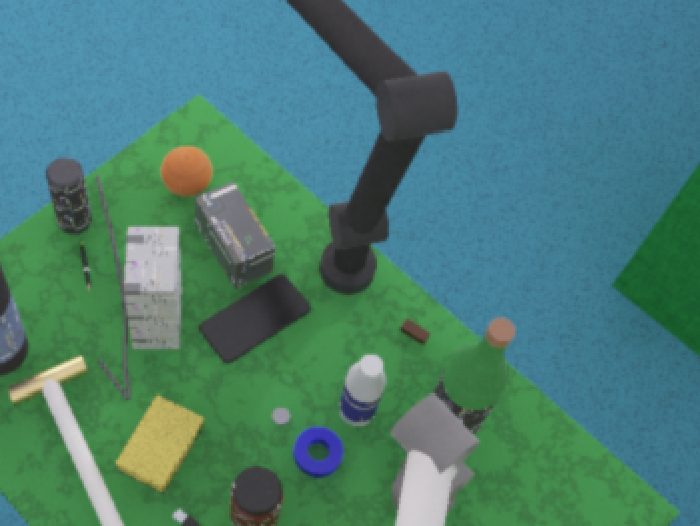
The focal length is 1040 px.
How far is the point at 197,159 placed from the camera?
5.108 feet

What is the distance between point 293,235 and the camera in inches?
62.59

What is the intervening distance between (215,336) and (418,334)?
0.293 m

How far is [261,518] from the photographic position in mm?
1276

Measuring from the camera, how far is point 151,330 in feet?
4.637

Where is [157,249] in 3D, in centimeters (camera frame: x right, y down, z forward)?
(-25.2, -1.7, 134.6)

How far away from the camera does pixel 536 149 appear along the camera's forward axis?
9.394 feet

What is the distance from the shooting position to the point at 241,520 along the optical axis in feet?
4.262

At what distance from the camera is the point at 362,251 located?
4.844ft

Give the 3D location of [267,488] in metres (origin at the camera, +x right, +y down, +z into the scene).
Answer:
(-0.101, 0.280, 1.276)

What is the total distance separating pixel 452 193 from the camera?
2762mm

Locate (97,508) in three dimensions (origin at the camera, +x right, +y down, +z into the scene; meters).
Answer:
(-0.330, 0.322, 1.326)

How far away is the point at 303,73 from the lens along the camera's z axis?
9.535 ft
